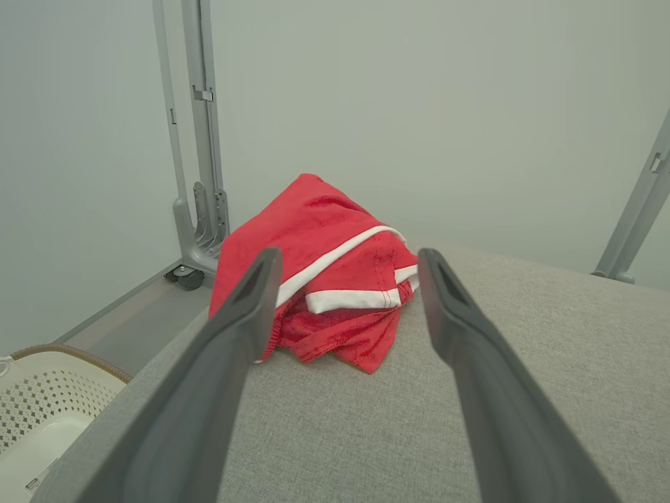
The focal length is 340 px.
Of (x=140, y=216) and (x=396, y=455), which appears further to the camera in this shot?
(x=140, y=216)

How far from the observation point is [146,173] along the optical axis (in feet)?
2.424

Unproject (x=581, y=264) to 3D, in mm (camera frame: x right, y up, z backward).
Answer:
(535, -28, -723)

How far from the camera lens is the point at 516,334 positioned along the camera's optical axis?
0.336m

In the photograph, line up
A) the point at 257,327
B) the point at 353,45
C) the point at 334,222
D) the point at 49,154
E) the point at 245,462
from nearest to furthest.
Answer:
the point at 257,327 < the point at 245,462 < the point at 334,222 < the point at 49,154 < the point at 353,45

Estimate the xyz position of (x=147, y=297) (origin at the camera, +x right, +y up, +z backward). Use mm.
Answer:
(-462, -113, -843)

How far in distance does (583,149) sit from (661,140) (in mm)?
128

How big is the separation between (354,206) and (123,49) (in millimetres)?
584

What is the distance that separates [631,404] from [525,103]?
22.05 inches

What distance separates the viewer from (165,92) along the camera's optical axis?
72.3 cm

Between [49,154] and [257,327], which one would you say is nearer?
[257,327]

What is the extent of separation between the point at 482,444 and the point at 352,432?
209 millimetres

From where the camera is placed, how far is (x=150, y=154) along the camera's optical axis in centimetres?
73.2

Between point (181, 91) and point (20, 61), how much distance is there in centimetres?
32.7

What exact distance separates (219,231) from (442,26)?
2.474 ft

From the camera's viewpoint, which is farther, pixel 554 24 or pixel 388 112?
pixel 388 112

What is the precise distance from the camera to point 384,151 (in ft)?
2.509

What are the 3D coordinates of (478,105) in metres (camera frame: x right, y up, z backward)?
(0.285, 0.291, -0.661)

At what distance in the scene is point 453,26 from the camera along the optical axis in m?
0.615

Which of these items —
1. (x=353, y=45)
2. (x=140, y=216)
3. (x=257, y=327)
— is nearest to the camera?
(x=257, y=327)

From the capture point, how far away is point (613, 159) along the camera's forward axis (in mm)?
623

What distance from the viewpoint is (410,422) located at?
0.256 metres

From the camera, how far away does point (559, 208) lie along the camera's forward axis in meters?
0.693
